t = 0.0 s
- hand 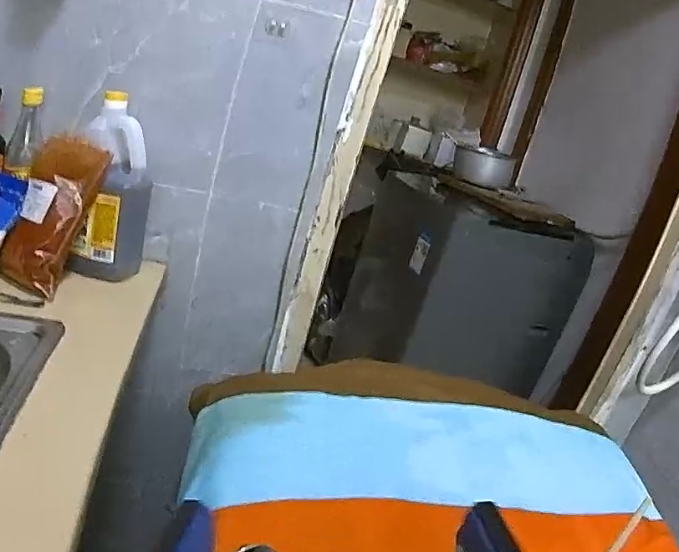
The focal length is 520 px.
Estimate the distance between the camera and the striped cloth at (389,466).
17.2 inches
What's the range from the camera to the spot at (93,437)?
15.1 inches
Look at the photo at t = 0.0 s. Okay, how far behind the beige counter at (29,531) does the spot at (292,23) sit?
15.1 inches
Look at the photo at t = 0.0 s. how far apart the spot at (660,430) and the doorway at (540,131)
48.1 inches
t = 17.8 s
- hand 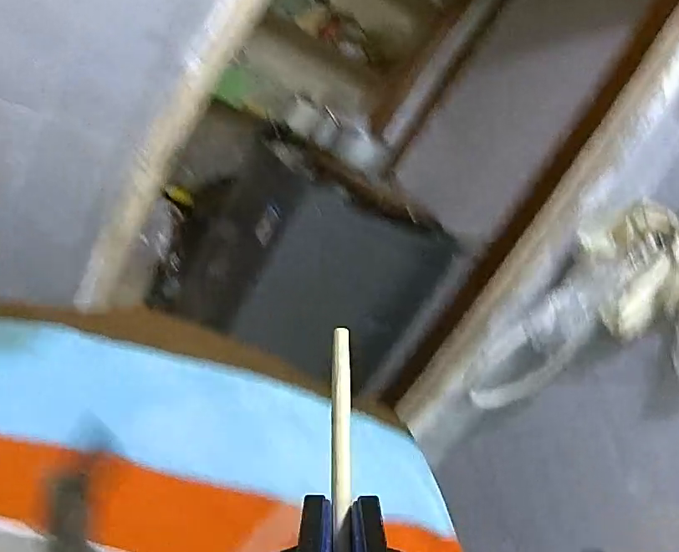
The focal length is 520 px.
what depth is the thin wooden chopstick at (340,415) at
5.3 inches
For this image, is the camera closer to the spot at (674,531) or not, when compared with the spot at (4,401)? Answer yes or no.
no
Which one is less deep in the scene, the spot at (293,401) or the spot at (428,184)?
the spot at (293,401)
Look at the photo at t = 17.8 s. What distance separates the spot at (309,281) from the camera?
50.0 inches
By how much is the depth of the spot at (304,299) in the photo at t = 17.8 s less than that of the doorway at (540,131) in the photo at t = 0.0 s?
20.0 inches
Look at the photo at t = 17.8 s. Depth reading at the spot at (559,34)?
56.0 inches
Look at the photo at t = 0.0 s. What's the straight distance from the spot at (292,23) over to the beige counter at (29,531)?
26.2 inches
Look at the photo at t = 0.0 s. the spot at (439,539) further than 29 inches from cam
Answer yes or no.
no
